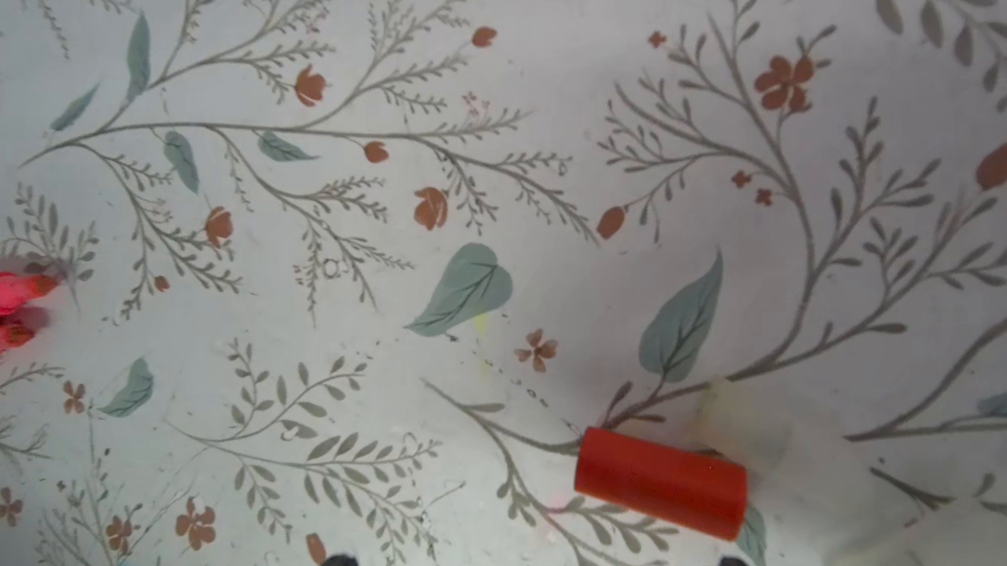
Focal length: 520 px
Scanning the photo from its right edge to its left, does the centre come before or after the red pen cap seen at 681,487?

after

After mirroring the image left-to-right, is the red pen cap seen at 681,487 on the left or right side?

left

